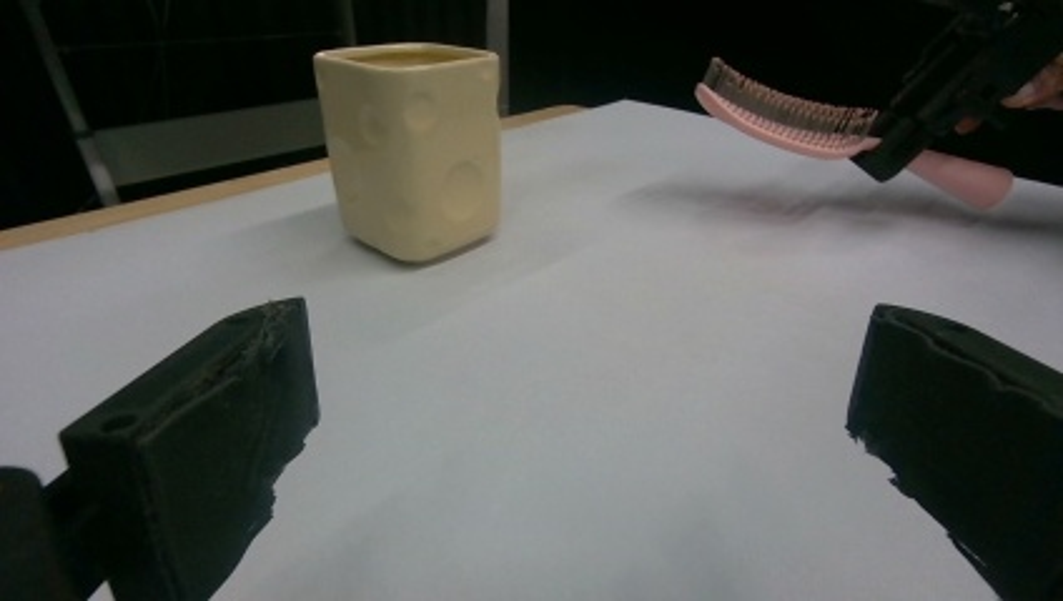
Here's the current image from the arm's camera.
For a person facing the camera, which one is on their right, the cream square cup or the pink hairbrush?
the cream square cup
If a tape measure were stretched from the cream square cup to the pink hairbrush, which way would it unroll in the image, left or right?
right
